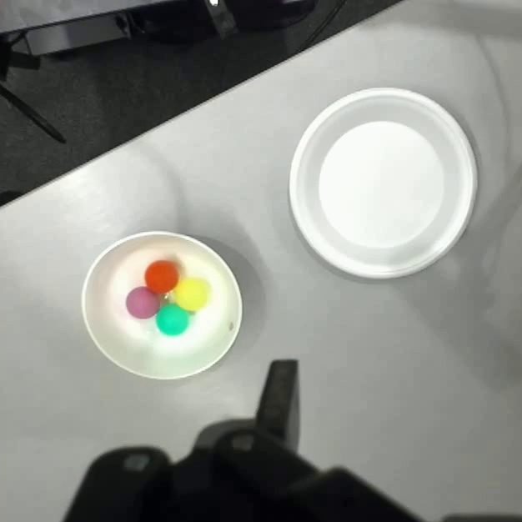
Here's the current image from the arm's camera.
With the least rotation, the arm should get the white bowl near (157, 355) off the edge of the image. Should the camera yaw right or left?
[A] right [B] left
=> A
Starting from the centre of the picture, which direction leads away from the plate near (383, 178), left or right?
[A] left [B] right
=> A
